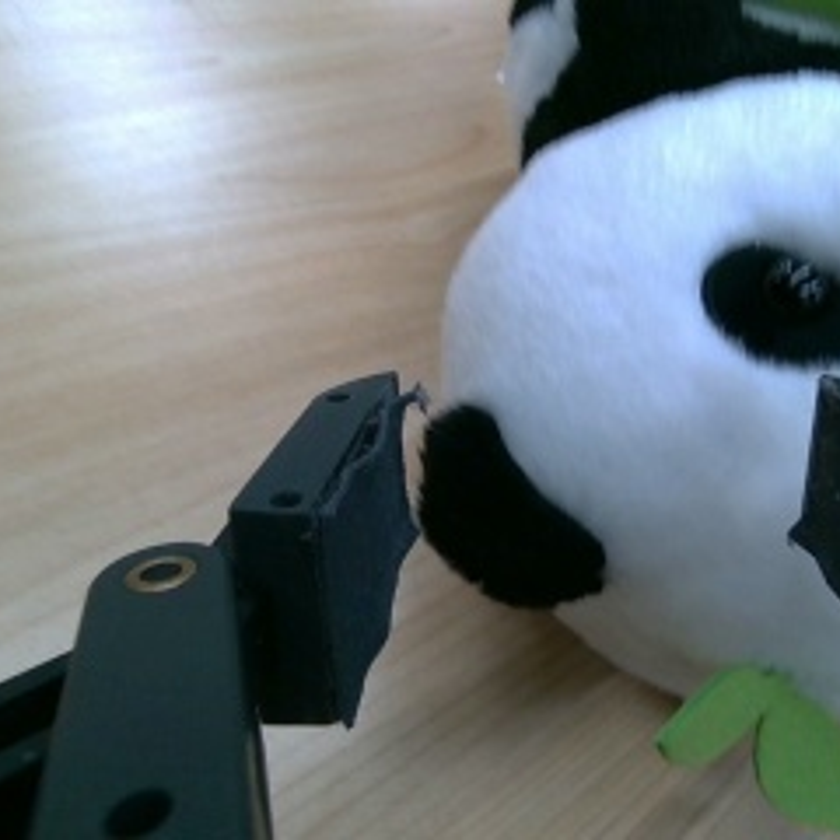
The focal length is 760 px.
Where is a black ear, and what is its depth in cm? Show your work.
Position in the image: (498, 526)
Endpoints: (450, 562), (538, 487)
Apparent size = √((538 − 450)² + (562 − 487)²) = 116 px
Real size ≈ 2.3 cm
Depth = focal length × real size ÷ apparent size = 760 × 2.3 ÷ 116 = 15.1 cm
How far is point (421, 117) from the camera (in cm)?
27.4
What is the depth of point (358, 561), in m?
0.081
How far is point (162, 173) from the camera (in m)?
0.224
